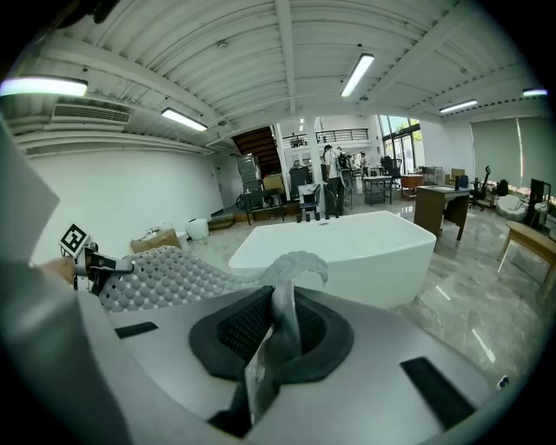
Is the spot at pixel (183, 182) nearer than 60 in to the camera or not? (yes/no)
No.
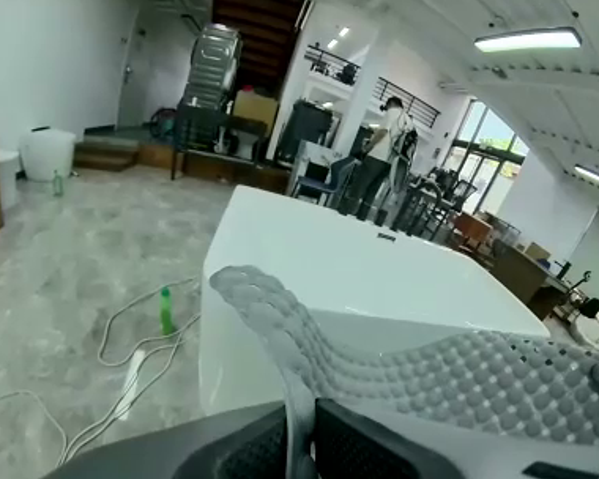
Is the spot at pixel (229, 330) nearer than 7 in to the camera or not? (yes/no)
No.
